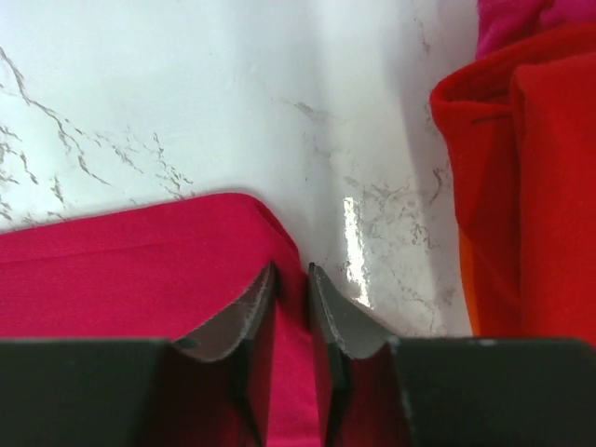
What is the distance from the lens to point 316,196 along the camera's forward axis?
0.482ft

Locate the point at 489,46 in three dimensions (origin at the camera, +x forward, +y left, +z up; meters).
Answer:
(0.107, -0.057, 0.053)

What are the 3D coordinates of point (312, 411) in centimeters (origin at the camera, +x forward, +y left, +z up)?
(16.5, -0.7, -8.5)

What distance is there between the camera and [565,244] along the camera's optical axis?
8.4cm

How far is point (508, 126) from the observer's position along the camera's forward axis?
0.09m

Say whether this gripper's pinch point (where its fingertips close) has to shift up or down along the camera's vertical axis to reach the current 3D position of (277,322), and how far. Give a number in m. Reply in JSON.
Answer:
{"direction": "down", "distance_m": 0.021}

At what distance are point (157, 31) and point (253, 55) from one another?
3.6 cm

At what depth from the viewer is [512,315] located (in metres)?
0.11

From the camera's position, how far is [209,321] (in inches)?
3.54

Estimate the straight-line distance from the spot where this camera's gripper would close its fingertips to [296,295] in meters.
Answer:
0.01

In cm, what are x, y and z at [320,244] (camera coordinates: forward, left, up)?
(15.2, -1.0, -0.8)

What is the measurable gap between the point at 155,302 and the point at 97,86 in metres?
0.09

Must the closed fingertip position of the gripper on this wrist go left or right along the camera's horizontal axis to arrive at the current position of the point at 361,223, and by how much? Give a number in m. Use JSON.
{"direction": "right", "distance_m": 0.029}

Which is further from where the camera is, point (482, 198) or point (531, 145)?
point (482, 198)

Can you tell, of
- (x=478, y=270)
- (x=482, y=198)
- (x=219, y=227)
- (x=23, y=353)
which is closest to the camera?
(x=23, y=353)

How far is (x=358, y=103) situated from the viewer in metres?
0.14

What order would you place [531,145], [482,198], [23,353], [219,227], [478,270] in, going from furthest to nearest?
[219,227] > [478,270] > [482,198] > [531,145] > [23,353]

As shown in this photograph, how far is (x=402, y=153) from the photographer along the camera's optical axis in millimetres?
143

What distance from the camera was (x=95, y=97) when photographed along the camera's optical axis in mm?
138

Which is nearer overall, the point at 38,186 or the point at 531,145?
the point at 531,145

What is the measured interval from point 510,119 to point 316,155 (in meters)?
0.07

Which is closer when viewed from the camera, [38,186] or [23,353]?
[23,353]

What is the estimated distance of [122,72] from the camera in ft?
0.45

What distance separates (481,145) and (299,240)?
0.259ft

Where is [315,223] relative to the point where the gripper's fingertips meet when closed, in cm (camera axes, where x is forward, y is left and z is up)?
(0.1, -1.0, 2.1)

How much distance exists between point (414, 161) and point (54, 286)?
0.16 metres
